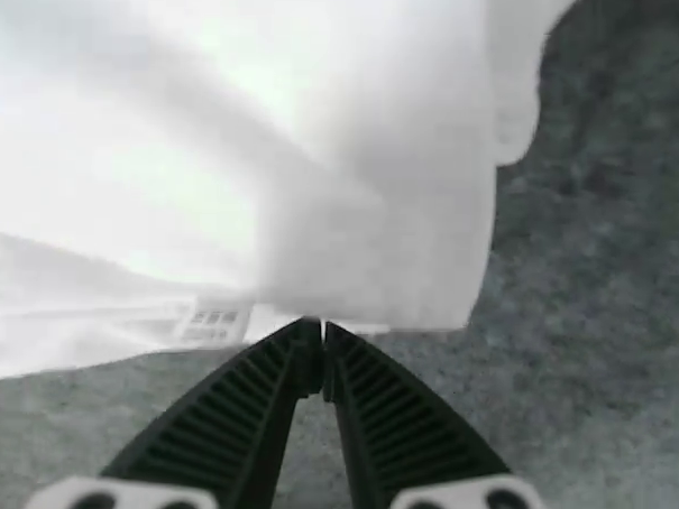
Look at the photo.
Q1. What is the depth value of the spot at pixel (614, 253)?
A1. 129mm

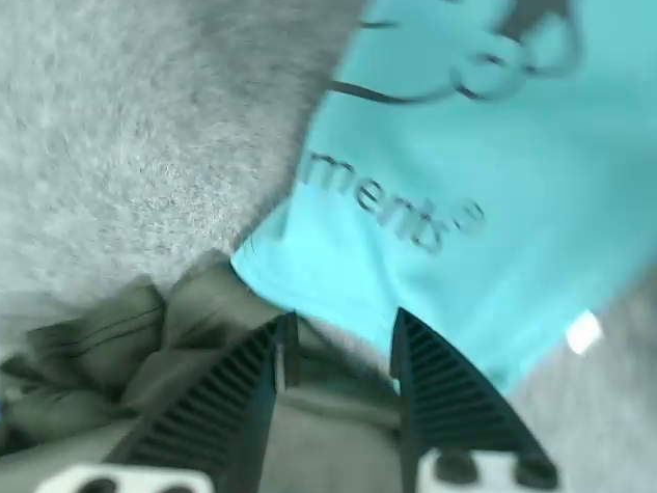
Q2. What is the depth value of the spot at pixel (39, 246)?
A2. 231mm

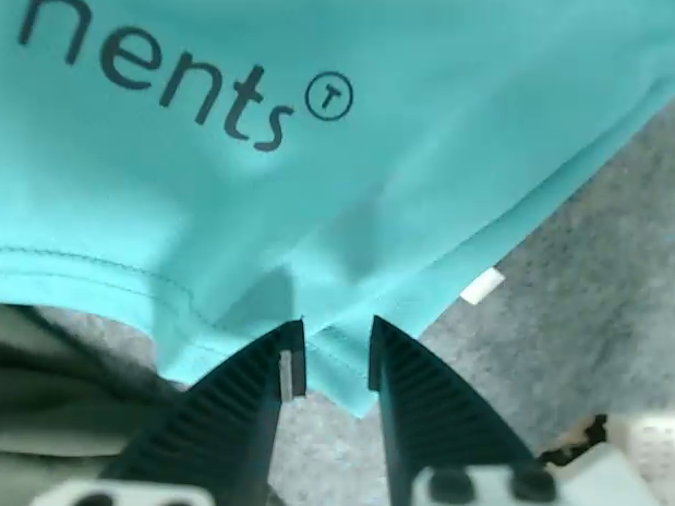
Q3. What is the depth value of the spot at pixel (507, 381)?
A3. 190mm

